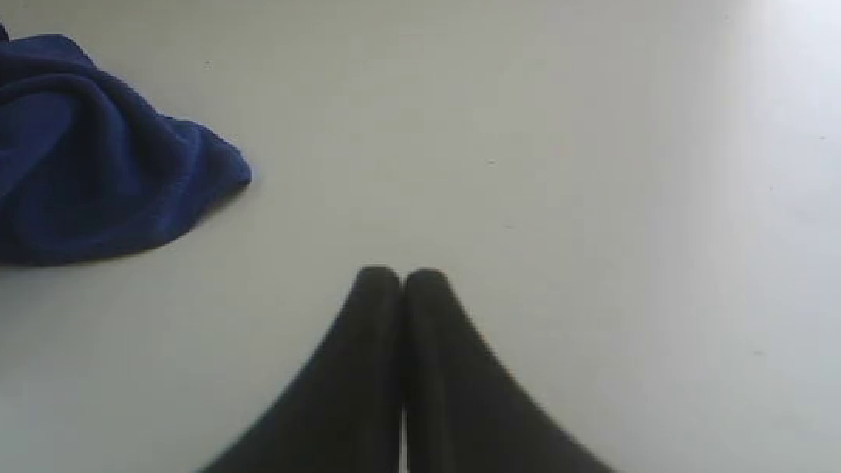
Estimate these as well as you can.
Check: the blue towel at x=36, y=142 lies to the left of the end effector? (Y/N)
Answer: Y
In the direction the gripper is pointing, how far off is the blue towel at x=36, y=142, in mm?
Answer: 217
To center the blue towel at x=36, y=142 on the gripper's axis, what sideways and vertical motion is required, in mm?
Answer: 158 left, 52 down
